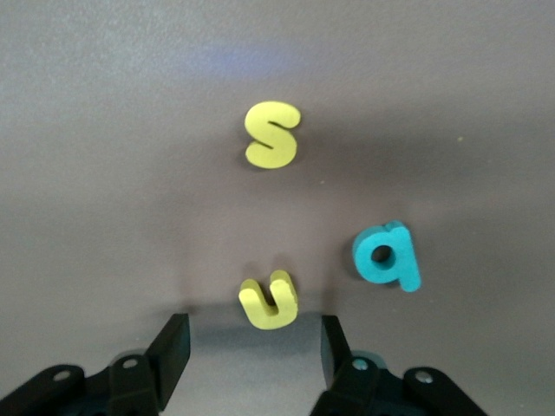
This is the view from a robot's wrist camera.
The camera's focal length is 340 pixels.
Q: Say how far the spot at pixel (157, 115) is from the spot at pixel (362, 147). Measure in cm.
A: 8.1
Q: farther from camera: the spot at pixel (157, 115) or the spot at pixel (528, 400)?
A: spot at pixel (528, 400)
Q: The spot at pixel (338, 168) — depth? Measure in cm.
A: 13.4
